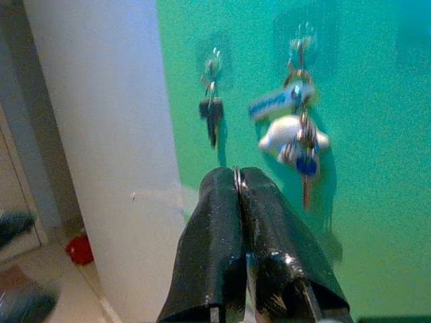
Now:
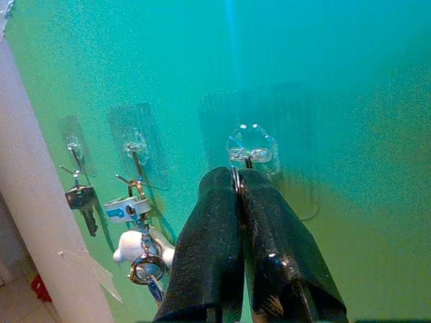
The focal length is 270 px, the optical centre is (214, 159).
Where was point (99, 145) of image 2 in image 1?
[250, 51]
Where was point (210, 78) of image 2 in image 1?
out of view
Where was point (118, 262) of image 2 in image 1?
[266, 149]
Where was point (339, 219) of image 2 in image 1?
out of view
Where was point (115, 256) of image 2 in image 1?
[262, 144]
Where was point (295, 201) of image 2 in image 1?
out of view
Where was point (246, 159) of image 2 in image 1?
out of view
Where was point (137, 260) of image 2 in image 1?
[292, 140]
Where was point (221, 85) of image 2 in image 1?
out of view
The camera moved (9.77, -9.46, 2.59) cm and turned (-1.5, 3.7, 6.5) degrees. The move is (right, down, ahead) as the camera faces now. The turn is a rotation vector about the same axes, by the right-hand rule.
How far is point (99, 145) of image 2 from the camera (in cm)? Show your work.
Match in image 1: (250, 51)
Lens distortion: small
Corrected for the turn = (250, 51) rotated by (1.5, -3.7, -6.5) degrees = (220, 41)
Disparity in x = 220 - 99 = 121 px
Pixels from centre = 220 - 214 = 6 px
Depth = (focal length * move right - pixels from centre * move ahead) / disparity = (270 * 9.77 - 6 * 2.59) / 121 = (2637.9 - 15.54) / 121 = 2622.36 / 121 = 21.7 cm
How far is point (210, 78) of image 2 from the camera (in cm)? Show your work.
Match in image 1: out of view, so can't triangulate
Estimated depth: about 11.9 cm
